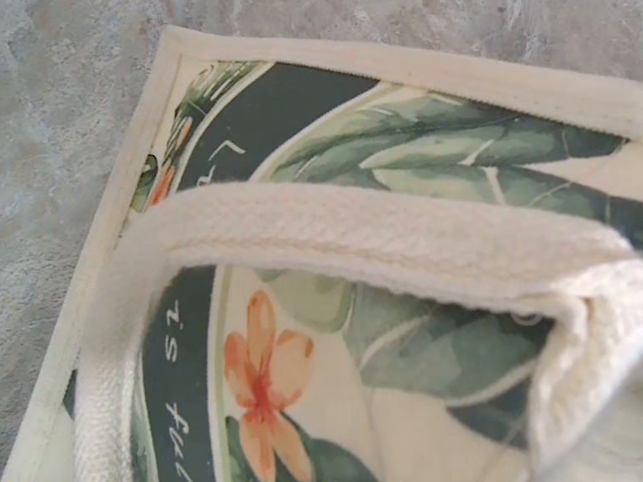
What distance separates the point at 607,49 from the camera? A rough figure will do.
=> About 37 cm from the camera.
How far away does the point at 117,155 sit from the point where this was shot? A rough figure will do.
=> 36 cm, roughly.
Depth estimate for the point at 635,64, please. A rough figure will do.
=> Somewhere near 37 cm.
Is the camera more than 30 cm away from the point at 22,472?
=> Yes
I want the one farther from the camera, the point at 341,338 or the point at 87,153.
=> The point at 87,153 is farther.
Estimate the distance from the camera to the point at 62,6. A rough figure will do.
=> About 37 cm.
